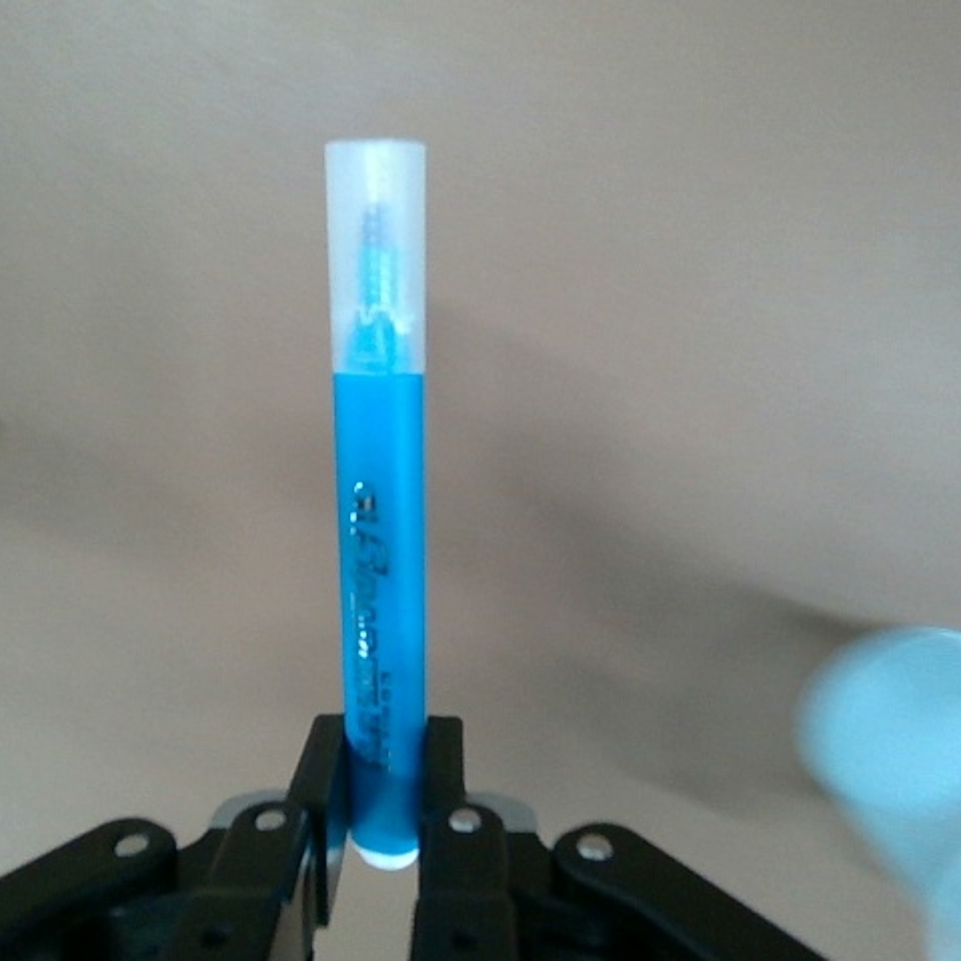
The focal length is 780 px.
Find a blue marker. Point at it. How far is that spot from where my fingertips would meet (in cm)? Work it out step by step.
Where the fingertips would meet: at (392, 765), depth ≈ 16.4 cm
Blue marker: at (373, 175), depth ≈ 11.3 cm
Forward = object depth - fingertip depth = 11.3 - 16.4 = -5.1 cm
Right of the fingertips ≈ 0.1 cm
Down from the fingertips ≈ -10.5 cm
Distance = √(forward² + right² + down²) = √((-5.1)² + 0.1² + (-10.5)²) = 11.7 cm
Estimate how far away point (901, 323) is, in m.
0.255
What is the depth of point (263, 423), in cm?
26.0
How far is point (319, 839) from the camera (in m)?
0.125
